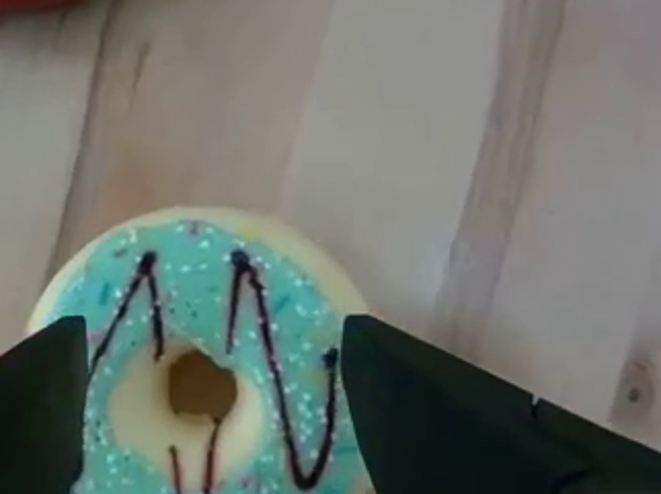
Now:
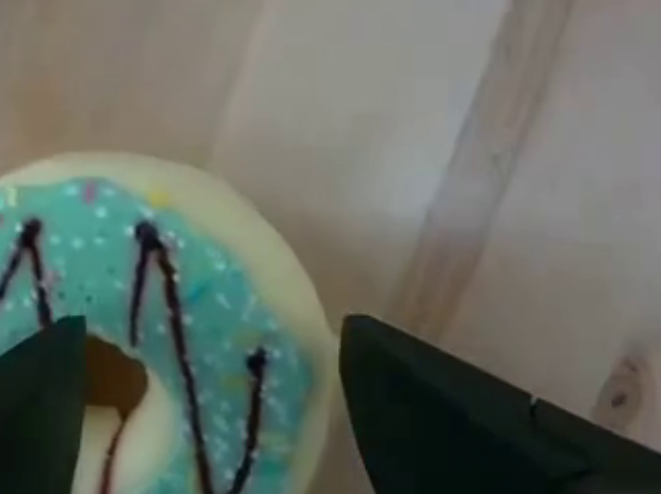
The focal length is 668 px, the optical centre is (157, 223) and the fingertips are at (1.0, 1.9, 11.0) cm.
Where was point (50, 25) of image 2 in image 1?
[141, 117]
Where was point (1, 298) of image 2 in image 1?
[123, 315]
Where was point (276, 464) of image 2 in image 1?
[350, 445]
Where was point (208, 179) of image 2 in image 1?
[278, 226]
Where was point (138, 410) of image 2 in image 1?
[235, 407]
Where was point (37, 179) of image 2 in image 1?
[151, 222]
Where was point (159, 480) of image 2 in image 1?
[255, 462]
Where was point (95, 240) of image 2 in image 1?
[199, 266]
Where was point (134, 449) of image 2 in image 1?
[232, 438]
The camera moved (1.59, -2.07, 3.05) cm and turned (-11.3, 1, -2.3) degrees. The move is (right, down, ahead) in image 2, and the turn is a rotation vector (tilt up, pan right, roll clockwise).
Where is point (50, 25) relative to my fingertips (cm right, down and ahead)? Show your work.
Match in image 1: (141, 117)
Lens distortion: small
Corrected for the turn = (141, 117) rotated by (11.3, -1, 2.3) degrees = (135, -25)
Shift in x = 135 − 50 = 85 px
Pixels from centre = 135 − 157 = -22 px
Depth = (focal length × move right − pixels from centre × move ahead) ÷ shift = (668 × 1.59 − (-22) × 3.05) ÷ 85 = (1062.12 − (-67.1)) ÷ 85 = 1129.22 ÷ 85 = 13.3 cm
Right of the camera = (x − centre x) × depth ÷ focal length = (50 − 157) × 13.3 ÷ 668 = -2.1 cm
Down from the camera = (y − centre y) × depth ÷ focal length = (25 − 223) × 13.3 ÷ 668 = -3.9 cm
Offset = (right, down, depth) − fingertips = (-2.1, -3.9, 13.3) − (1.0, 1.9, 11.0) = (-3.1, -5.8, 2.3) cm
Between the fingers? no
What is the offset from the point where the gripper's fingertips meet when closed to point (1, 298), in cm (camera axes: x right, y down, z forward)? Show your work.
Match in image 1: (123, 315)
Lens distortion: small
Corrected for the turn = (123, 315) rotated by (11.3, -1, 2.3) degrees = (111, 181)
Shift in y = 181 − 298 = -117 px
Pixels from centre = 181 − 223 = -42 px
Depth = (focal length × move down − pixels from centre × move ahead) ÷ shift = (668 × (-2.07) − (-42) × 3.05) ÷ (-117) = (-1382.76 − (-128.1)) ÷ (-117) = -1254.66 ÷ (-117) = 10.7 cm
Right of the camera = (x − centre x) × depth ÷ focal length = (1 − 157) × 10.7 ÷ 668 = -2.5 cm
Down from the camera = (y − centre y) × depth ÷ focal length = (298 − 223) × 10.7 ÷ 668 = 1.2 cm
Offset = (right, down, depth) − fingertips = (-2.5, 1.2, 10.7) − (1.0, 1.9, 11.0) = (-3.5, -0.7, -0.3) cm
Between the fingers? maybe
